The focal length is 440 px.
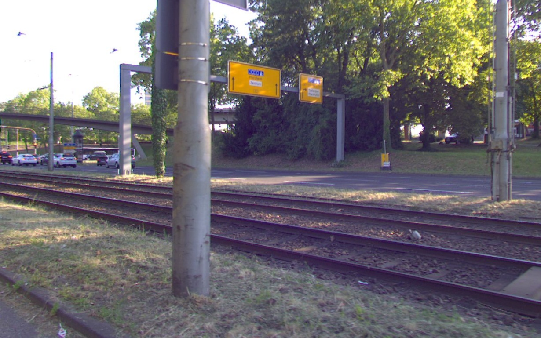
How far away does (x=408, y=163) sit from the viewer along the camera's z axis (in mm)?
32598

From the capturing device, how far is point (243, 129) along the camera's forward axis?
46450 mm

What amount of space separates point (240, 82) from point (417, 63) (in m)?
19.5

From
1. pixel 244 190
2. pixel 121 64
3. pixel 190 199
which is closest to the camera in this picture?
pixel 190 199

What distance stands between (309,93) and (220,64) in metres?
21.3

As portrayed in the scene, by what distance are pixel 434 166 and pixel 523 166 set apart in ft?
18.7

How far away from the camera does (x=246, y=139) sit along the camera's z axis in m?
46.9

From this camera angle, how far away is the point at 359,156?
1455 inches

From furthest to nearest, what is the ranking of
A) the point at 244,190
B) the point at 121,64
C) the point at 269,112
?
the point at 269,112, the point at 121,64, the point at 244,190

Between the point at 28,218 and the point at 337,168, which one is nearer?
the point at 28,218

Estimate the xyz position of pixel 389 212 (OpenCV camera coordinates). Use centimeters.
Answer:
(282, 99, 1033)

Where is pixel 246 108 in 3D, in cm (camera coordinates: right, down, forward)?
(-255, -643, 4744)

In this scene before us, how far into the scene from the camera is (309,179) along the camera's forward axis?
24505 millimetres

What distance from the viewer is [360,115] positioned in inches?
1449

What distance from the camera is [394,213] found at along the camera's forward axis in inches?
402

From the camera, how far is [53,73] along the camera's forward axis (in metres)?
31.1

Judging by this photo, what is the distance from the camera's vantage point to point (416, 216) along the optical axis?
9836 mm

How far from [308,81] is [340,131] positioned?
17.9 ft

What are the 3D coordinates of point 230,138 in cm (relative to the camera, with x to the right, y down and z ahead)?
(-414, -318, 4644)

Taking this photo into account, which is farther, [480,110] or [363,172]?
[480,110]

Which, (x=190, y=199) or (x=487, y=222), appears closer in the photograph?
(x=487, y=222)

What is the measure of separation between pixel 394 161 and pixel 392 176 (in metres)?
4.61

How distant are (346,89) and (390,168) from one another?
35.8 feet
